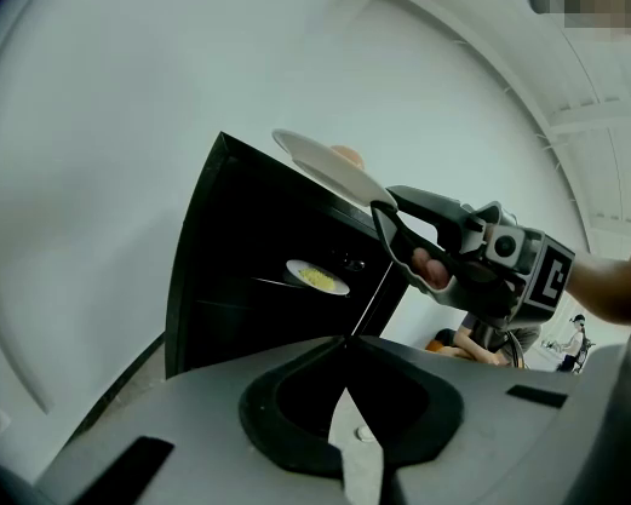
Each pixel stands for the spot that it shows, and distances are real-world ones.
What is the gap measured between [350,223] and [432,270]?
7.63 inches

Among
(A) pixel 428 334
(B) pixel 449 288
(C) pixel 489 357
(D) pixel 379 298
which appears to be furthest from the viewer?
(A) pixel 428 334

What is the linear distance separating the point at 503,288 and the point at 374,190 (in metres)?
0.132

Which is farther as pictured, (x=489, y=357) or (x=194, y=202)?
(x=489, y=357)

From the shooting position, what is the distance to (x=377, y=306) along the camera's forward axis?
1.237ft

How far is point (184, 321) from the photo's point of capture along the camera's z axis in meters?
0.236

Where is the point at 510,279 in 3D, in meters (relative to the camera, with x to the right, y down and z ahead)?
(0.152, 0.023, 0.096)

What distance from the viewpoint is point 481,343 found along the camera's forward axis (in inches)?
29.76

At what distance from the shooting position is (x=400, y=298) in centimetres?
36.1

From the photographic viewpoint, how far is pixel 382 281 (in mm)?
374

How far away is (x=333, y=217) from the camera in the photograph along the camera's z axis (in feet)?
0.916

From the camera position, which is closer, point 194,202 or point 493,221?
point 493,221

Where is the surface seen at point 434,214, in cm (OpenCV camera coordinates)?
(10.9, -3.5, 14.5)

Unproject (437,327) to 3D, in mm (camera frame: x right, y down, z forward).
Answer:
(992, 642, 1252)

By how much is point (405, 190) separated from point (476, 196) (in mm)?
1283

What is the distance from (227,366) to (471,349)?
1238 mm

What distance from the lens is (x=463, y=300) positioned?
0.105 metres

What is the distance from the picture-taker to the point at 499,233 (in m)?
0.104

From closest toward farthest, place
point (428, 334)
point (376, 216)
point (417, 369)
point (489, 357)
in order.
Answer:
point (417, 369)
point (376, 216)
point (489, 357)
point (428, 334)

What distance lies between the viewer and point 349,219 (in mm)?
293

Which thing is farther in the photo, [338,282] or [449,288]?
[338,282]

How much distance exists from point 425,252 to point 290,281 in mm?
258

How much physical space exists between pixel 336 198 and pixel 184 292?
25.2cm
